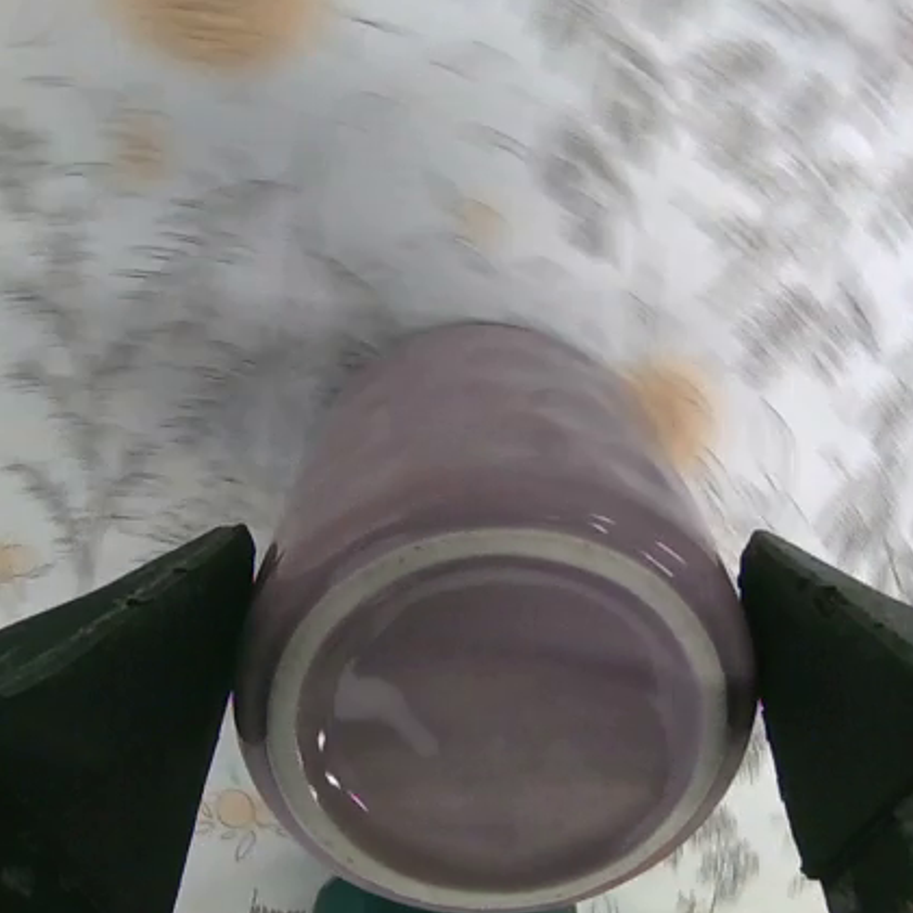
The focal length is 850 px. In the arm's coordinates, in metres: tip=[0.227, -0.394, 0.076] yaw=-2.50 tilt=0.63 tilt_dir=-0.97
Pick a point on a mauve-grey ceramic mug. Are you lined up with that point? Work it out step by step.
Mauve-grey ceramic mug: pixel (499, 742)
Spot straight below the gripper: (490, 547)
Gap right in the picture ≈ 0.001 m
Gap up in the picture ≈ -0.015 m
Picture right, in the arm's axes = (cos(yaw), sin(yaw)) = (cos(-2.50), sin(-2.50)) = (-0.801, -0.598)
Picture up, in the arm's axes = (-sin(yaw), cos(yaw)) = (0.598, -0.801)
Move = gap right * picture right + gap up * picture up = 0.001 * (-0.801, -0.598) + (-0.015) * (0.598, -0.801) = (-0.010, 0.011) m
Target = tip + move = (0.227, -0.394) + (-0.010, 0.011) = (0.217, -0.383) m
Distance to move = sqrt((-0.010)^2 + 0.011^2) = 0.015 m
Lined up (within 0.02 m)? 0.015 < 0.02, so yes
